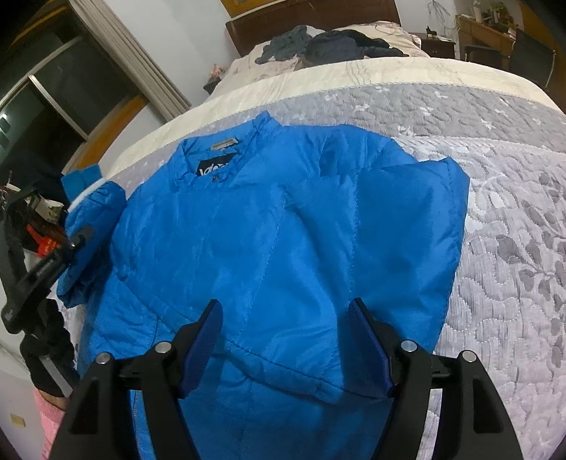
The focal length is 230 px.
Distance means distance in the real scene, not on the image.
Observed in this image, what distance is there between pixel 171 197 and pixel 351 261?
9.33 inches

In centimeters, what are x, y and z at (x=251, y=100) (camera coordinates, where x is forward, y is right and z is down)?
(40.0, -6.4, -26.5)

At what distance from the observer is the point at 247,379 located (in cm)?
12.6

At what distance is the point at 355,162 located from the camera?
0.167m

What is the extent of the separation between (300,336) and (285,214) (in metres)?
0.094

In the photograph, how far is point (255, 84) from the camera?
18.37 inches

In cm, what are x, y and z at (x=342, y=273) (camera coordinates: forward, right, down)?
(13.1, 3.6, 2.7)

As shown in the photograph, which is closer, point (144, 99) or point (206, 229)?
point (206, 229)

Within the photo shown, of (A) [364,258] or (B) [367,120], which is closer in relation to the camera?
(A) [364,258]

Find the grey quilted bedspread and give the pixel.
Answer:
(505,231)

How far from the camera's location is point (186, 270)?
190 millimetres

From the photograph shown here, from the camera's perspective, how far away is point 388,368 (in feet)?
0.200

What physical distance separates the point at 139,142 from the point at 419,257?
896 mm

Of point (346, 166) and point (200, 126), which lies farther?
point (200, 126)

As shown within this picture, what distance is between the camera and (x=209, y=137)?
0.324m

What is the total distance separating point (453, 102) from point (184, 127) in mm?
563

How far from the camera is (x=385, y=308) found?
0.103m

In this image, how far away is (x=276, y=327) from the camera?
0.133 meters
